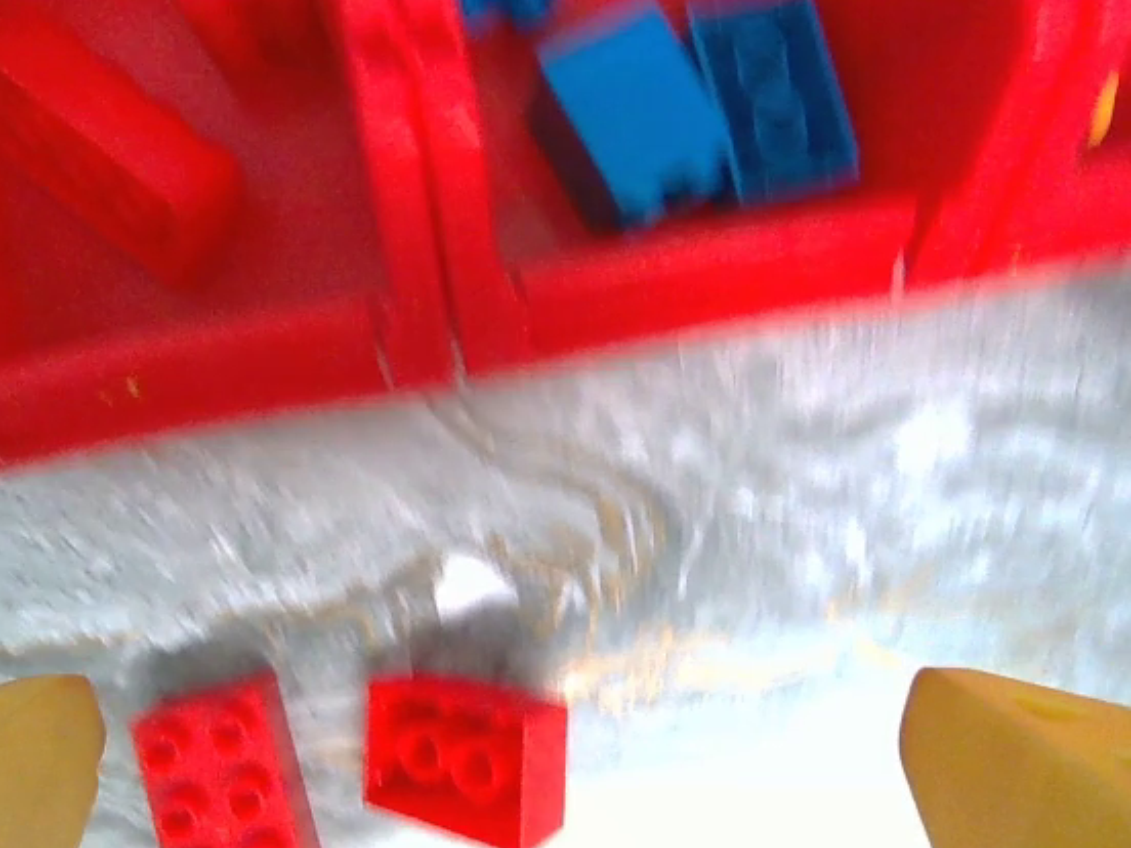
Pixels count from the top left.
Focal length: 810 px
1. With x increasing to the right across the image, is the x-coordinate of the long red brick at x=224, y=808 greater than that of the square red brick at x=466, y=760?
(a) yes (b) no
b
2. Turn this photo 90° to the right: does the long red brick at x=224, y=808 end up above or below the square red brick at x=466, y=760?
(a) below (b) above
b
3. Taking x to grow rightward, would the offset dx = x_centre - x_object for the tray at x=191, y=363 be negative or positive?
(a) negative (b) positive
b
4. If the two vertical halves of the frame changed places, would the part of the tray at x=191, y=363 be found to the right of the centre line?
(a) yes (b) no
a
